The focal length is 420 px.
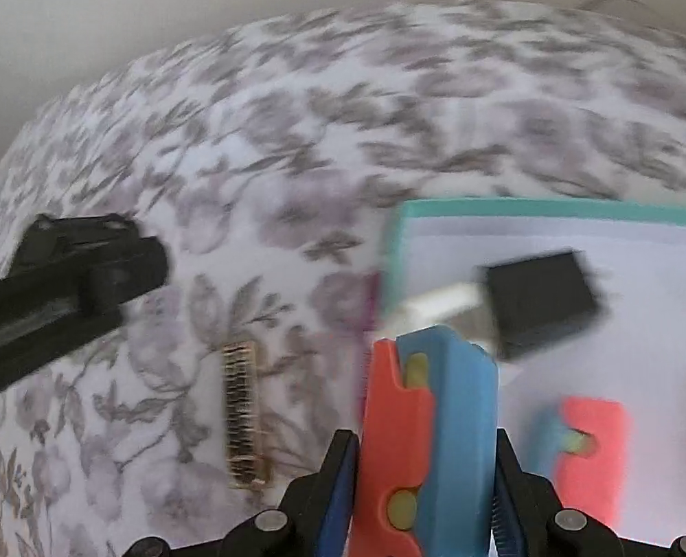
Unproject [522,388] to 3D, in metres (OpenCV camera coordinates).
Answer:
(0.086, 0.052, 0.186)

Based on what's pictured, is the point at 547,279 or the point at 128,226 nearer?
the point at 128,226

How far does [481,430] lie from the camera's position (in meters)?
0.094

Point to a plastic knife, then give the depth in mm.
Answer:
(424, 463), 91 mm

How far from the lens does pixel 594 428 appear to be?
0.488 feet

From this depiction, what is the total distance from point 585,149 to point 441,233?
120 mm

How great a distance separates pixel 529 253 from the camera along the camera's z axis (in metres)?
0.217

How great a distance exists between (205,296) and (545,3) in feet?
1.451

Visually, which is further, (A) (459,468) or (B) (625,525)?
(B) (625,525)

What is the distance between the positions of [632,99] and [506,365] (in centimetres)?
23.8

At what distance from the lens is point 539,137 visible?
25.3 centimetres

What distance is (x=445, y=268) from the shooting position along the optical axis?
0.228 meters

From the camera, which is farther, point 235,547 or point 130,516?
point 130,516

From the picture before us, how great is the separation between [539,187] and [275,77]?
0.270m

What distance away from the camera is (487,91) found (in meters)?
0.285

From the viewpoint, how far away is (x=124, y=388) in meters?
0.265

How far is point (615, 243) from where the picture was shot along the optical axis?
203 mm

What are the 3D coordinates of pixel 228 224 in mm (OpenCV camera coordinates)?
(-83, -40, 298)
